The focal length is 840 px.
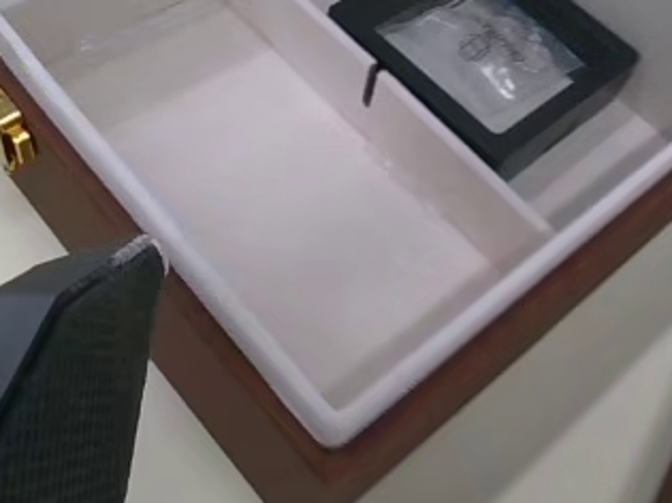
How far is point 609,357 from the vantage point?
21.9 cm

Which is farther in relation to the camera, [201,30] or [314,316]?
[201,30]

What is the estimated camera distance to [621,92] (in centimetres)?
25.2

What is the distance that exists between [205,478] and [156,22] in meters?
0.135

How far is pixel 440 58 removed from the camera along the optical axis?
0.806 feet

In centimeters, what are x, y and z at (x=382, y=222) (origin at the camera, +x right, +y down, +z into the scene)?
(1.3, -0.8, 22.3)

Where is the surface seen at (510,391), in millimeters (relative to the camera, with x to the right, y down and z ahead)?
(44, 35, 211)

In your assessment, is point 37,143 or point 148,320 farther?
point 37,143

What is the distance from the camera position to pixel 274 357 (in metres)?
0.146

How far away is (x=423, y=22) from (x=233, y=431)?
0.460ft

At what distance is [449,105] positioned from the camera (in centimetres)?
23.1

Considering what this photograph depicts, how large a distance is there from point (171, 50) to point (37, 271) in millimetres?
171

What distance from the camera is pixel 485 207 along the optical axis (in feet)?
0.691

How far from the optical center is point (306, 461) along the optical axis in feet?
0.494

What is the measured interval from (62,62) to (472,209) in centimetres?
12.4

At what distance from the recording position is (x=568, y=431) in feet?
0.680

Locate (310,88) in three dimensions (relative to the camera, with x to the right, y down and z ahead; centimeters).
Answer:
(-0.7, -4.8, 24.4)

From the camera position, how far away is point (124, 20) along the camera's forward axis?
246 mm

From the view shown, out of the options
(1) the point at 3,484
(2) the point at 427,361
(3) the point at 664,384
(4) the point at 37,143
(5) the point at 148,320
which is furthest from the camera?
(3) the point at 664,384

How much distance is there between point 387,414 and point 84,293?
0.273 ft

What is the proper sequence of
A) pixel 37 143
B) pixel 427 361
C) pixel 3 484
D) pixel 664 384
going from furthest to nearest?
pixel 664 384
pixel 37 143
pixel 427 361
pixel 3 484

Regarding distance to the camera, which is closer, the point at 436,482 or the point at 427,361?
the point at 427,361

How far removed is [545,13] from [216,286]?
0.160m
